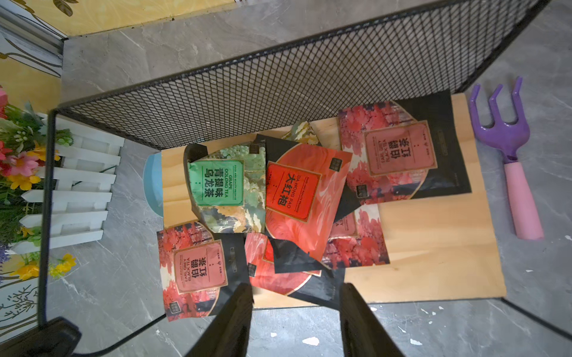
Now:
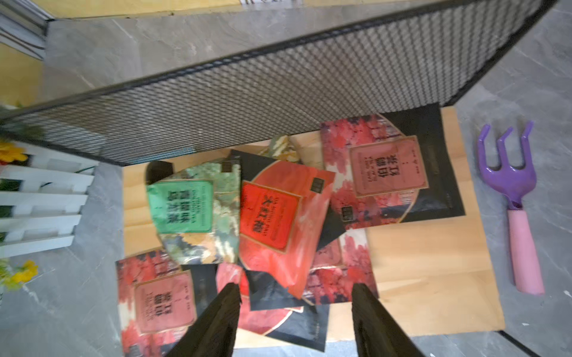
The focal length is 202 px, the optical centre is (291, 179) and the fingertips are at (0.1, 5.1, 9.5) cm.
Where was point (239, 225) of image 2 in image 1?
[265, 199]
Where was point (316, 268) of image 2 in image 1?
[333, 238]
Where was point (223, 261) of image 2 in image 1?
[252, 230]
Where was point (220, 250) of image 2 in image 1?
[250, 221]
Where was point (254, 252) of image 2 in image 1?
[279, 222]
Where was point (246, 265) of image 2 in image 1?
[271, 234]
